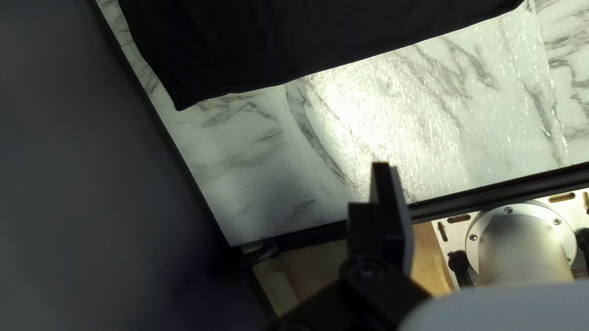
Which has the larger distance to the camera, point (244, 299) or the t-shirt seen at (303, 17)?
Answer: point (244, 299)
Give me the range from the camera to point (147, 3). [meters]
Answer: 0.571 m
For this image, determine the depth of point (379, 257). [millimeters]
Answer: 107 mm
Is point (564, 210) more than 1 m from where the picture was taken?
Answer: no
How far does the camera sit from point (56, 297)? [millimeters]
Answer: 482 mm
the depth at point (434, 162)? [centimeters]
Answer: 54.7 cm
